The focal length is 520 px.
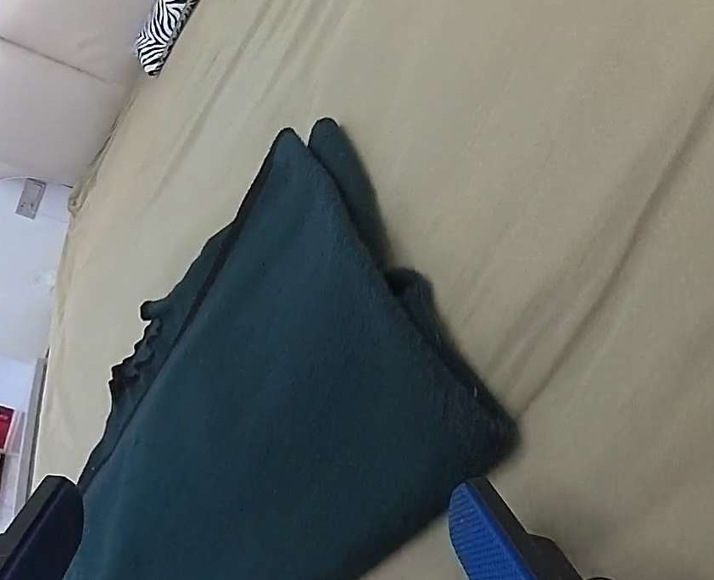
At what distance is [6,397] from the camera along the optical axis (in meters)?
1.99

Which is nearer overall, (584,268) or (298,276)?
(584,268)

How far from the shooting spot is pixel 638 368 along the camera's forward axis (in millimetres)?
144

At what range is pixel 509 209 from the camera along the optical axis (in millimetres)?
206

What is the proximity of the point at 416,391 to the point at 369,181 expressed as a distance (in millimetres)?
133

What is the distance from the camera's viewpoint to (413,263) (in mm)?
241

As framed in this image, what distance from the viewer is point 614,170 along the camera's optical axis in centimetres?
17.1

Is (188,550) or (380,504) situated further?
(188,550)

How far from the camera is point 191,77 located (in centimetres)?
87.5

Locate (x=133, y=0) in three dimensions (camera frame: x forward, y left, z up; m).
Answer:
(1.436, 0.679, 0.975)

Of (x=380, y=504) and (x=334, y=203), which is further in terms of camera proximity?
(x=334, y=203)

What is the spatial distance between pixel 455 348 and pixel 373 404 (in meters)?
0.04

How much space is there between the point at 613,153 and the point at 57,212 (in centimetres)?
224.0

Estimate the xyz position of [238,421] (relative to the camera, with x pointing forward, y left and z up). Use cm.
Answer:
(30.6, 7.0, -7.8)

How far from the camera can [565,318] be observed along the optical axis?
0.17 m

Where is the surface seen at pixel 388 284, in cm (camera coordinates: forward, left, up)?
(24.1, -1.4, 0.3)

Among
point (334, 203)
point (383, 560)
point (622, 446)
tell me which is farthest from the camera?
point (334, 203)

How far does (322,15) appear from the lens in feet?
1.46

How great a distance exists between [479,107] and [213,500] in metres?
0.27

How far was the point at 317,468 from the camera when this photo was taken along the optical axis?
0.24 metres

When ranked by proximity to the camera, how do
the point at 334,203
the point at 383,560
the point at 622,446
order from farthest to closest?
the point at 334,203 → the point at 383,560 → the point at 622,446

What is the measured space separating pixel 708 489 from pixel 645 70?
0.15 meters

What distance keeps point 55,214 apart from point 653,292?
2.27 m
